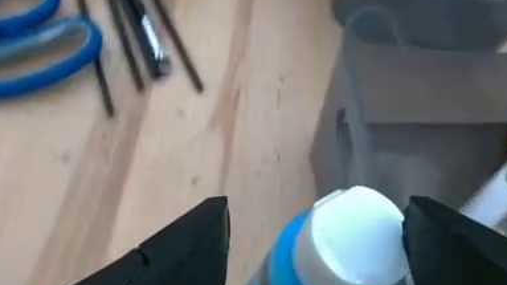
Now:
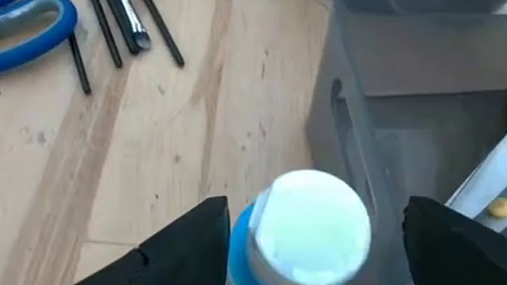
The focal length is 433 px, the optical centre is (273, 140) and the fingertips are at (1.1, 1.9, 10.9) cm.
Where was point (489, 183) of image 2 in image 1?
[484, 212]
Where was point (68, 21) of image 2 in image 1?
[94, 45]
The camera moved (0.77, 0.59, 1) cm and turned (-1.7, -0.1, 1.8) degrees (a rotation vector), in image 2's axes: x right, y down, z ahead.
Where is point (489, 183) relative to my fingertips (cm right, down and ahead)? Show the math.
Match in image 1: (484, 212)
Lens distortion: small
Without the rotation = (484, 212) rotated by (1.7, 0.1, -1.8) degrees = (486, 192)
Shift in y = 192 - 183 = 9 px, too small to triangulate
Depth ~ 19.3 cm
Right of the camera = (x - centre x) * depth / focal length = (489 - 273) * 19.3 / 433 = 9.6 cm
Down from the camera = (y - centre y) * depth / focal length = (183 - 140) * 19.3 / 433 = 1.9 cm
From the fingertips = (right, down, depth) - fingertips = (9.6, 1.9, 19.3) - (1.1, 1.9, 10.9) = (8.5, 0.0, 8.4) cm
Would the fingertips close on that exact spot? no
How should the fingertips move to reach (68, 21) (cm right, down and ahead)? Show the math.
Match in image 1: (94, 45)
Lens distortion: small
Without the rotation = (94, 45) rotated by (1.7, 0.1, -1.8) degrees = (91, 37)
Shift in x = 91 - 68 = 23 px
Pixels from centre = 91 - 273 = -182 px
Depth = (focal length * move right - pixels from centre * move ahead) / shift = (433 * 0.77 - (-182) * 1) / 23 = (333.41 - (-182)) / 23 = 515.41 / 23 = 22.4 cm
Right of the camera = (x - centre x) * depth / focal length = (68 - 273) * 22.4 / 433 = -10.6 cm
Down from the camera = (y - centre y) * depth / focal length = (21 - 140) * 22.4 / 433 = -6.2 cm
From the fingertips = (right, down, depth) - fingertips = (-10.6, -6.2, 22.4) - (1.1, 1.9, 10.9) = (-11.7, -8.1, 11.5) cm
Would the fingertips close on that exact spot? no
